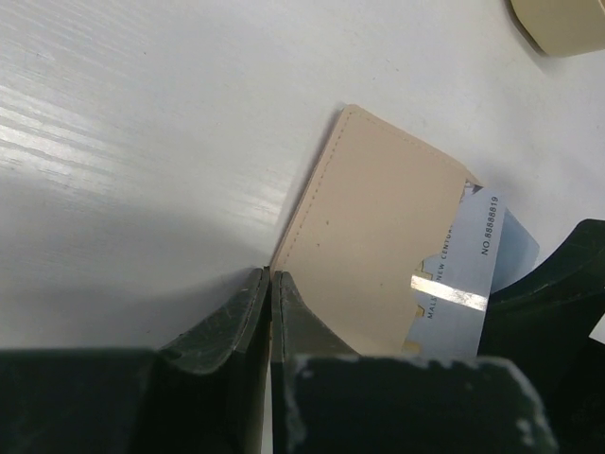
Prompt: How far is the oval dish seen at (576, 33) from where the picture was taken?
1: 24.5 centimeters
2: 15.7 centimeters
3: 38.1 centimeters
4: 10.1 centimeters
Response: 1

Prompt: Tell me how far into the scene the light blue card seen at (472, 255) sits, measured from the camera.
1: 18.5 centimeters
2: 35.7 centimeters
Response: 1

Prompt: Tell me the depth offset from the card holder seen at (372, 236) to point (513, 107).
1: 4.2 centimeters
2: 8.8 centimeters
Response: 2

Prompt: Please report the distance between the lens and point (197, 299).
1: 13.8 centimeters
2: 8.1 centimeters
Response: 1

